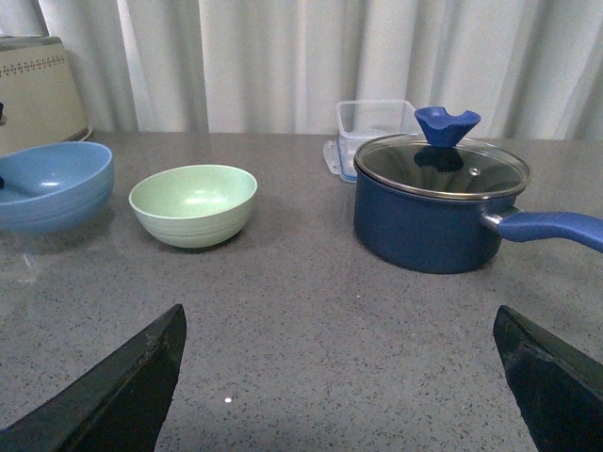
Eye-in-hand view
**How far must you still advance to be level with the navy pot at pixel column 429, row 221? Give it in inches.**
8.5 inches

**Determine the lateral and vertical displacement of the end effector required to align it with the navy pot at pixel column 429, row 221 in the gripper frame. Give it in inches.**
right: 4.1 inches, down: 3.5 inches

